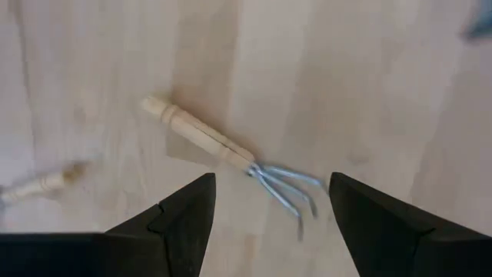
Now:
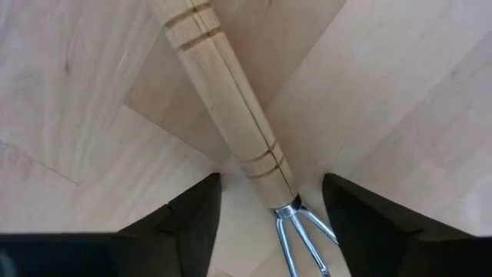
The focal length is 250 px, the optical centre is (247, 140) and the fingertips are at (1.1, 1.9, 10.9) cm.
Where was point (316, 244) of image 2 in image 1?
[292, 186]
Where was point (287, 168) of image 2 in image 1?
[243, 153]
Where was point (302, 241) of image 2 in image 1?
[283, 188]
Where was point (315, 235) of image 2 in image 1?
[288, 180]
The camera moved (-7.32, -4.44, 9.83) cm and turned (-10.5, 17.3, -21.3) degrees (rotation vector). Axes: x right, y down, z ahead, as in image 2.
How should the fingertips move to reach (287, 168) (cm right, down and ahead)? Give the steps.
Same point in image 1: (243, 153)
Lens distortion: small
Without the rotation = (243, 153) rotated by (10.5, -17.3, 21.3) degrees = (170, 90)
Parallax in x = 170 − 287 = -117 px
Pixels from centre = 170 − 247 = -77 px
Depth = (focal length × move right − pixels from centre × move ahead) / parallax = (250 × (-7.32) − (-77) × 9.83) / (-117) = (-1830 − (-756.91)) / (-117) = -1073.09 / (-117) = 9.2 cm
Right of the camera = (x − centre x) × depth / focal length = (287 − 247) × 9.2 / 250 = 1.5 cm
Down from the camera = (y − centre y) × depth / focal length = (168 − 140) × 9.2 / 250 = 1.0 cm
From the fingertips = (right, down, depth) − fingertips = (1.5, 1.0, 9.2) − (1.1, 1.9, 10.9) = (0.4, -0.9, -1.7) cm
If I closed now, would that point be between the fingertips? maybe
